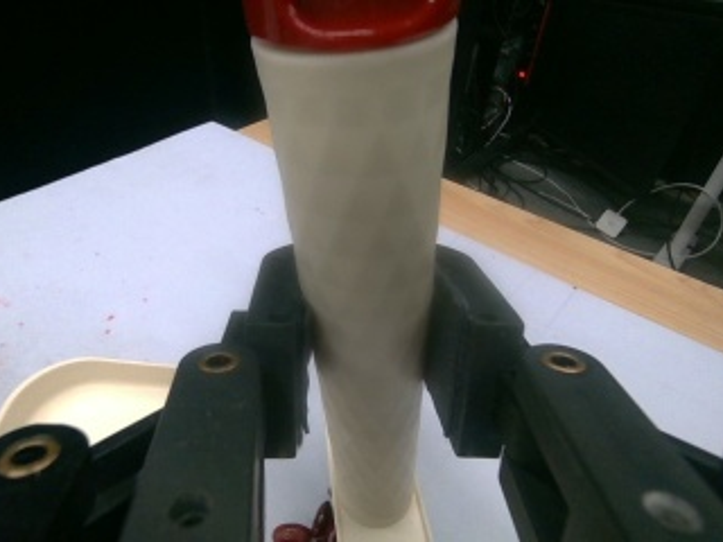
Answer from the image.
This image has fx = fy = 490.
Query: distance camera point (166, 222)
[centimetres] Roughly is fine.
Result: That's 38 centimetres.
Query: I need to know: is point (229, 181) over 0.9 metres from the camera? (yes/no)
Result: no
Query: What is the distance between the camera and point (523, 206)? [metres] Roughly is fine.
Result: 1.71 metres from the camera.
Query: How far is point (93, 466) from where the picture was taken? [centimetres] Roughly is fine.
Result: 6 centimetres or so.
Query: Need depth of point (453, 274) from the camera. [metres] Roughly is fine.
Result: 0.09 metres from the camera.
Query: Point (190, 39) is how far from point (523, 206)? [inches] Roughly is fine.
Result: About 46 inches apart.
